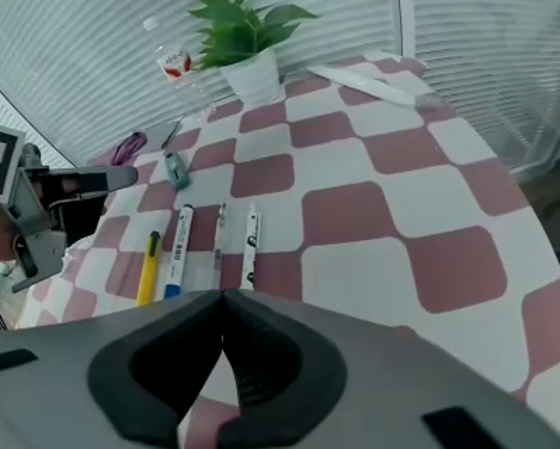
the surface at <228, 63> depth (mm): 281
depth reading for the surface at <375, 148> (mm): 243
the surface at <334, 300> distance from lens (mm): 179
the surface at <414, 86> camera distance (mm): 277
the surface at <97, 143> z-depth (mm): 507
